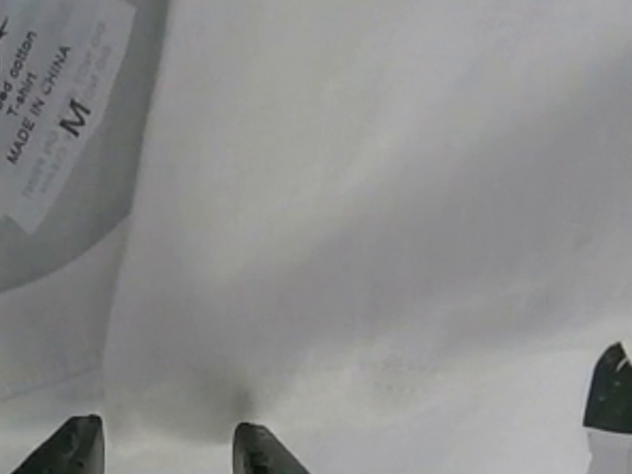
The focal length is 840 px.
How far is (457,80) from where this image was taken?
6.05 inches

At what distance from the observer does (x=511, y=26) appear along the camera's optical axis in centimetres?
15.4

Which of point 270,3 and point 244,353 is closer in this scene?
point 270,3

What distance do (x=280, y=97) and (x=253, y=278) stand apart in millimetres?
32

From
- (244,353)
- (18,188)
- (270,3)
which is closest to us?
(18,188)

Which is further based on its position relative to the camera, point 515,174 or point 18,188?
point 515,174

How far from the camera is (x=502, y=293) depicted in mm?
153

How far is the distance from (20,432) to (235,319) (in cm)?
4.6

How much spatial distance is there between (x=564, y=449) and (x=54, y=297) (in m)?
0.12

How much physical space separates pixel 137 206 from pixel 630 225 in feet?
0.28

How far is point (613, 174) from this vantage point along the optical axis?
0.16 metres

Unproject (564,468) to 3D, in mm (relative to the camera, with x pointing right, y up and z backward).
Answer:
(58, -55, -202)

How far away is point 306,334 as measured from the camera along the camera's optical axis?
156 millimetres

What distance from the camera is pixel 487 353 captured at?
15.3 centimetres

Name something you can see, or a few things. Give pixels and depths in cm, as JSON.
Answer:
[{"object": "neck label", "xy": [5, 75], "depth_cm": 10.1}]

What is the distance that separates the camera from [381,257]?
0.16m

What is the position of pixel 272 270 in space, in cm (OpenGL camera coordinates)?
(-0.8, -0.6, -15.3)

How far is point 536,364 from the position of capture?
186mm
